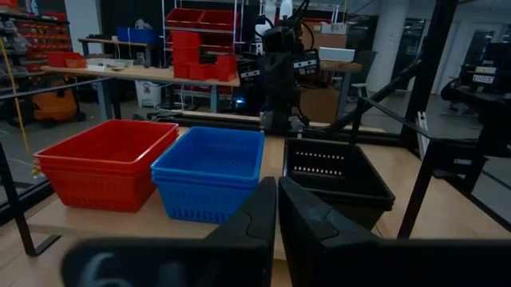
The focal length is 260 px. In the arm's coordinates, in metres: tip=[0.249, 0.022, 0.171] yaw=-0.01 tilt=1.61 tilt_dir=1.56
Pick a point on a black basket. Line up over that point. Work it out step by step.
Black basket: pixel (329, 167)
Going straight down, the gripper lands: below the image
Gap right in the image ≈ 0.108 m
Gap up in the image ≈ 0.274 m
Image right, in the arm's axes = (cos(yaw), sin(yaw)) = (cos(-0.01), sin(-0.01)) = (1.000, -0.010)
Image up, in the arm's axes = (-sin(yaw), cos(yaw)) = (0.010, 1.000)
Move = gap right × image right + gap up × image up = 0.108 × (1.000, -0.010) + 0.274 × (0.010, 1.000) = (0.111, 0.273) m
New position = tip + move = (0.249, 0.022) + (0.111, 0.273) = (0.360, 0.295) m
Length of the move = √(0.111² + 0.273²) = 0.295 m
Lined up before moving (within 0.02 m)? 0.295 ≥ 0.02, so no
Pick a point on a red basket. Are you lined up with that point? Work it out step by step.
Red basket: pixel (97, 163)
Going straight down, the gripper lands: below the image
Gap right in the image ≈ -0.175 m
Gap up in the image ≈ 0.150 m
Image right, in the arm's axes = (cos(yaw), sin(yaw)) = (cos(-0.01), sin(-0.01)) = (1.000, -0.010)
Image up, in the arm's axes = (-sin(yaw), cos(yaw)) = (0.010, 1.000)
Move = gap right × image right + gap up × image up = -0.175 × (1.000, -0.010) + 0.150 × (0.010, 1.000) = (-0.173, 0.152) m
New position = tip + move = (0.249, 0.022) + (-0.173, 0.152) = (0.076, 0.174) m
Length of the move = √((-0.173)² + 0.152²) = 0.230 m
Lined up (within 0.02 m)? 0.230 ≥ 0.02, so no
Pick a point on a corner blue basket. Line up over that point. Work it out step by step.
Corner blue basket: pixel (210, 196)
Going straight down, the gripper lands: below the image
Gap right in the image ≈ -0.053 m
Gap up in the image ≈ 0.142 m
Image right, in the arm's axes = (cos(yaw), sin(yaw)) = (cos(-0.01), sin(-0.01)) = (1.000, -0.010)
Image up, in the arm's axes = (-sin(yaw), cos(yaw)) = (0.010, 1.000)
Move = gap right × image right + gap up × image up = -0.053 × (1.000, -0.010) + 0.142 × (0.010, 1.000) = (-0.052, 0.143) m
New position = tip + move = (0.249, 0.022) + (-0.052, 0.143) = (0.197, 0.165) m
Length of the move = √((-0.052)² + 0.143²) = 0.152 m
Lined up before moving (within 0.02 m)? 0.152 ≥ 0.02, so no
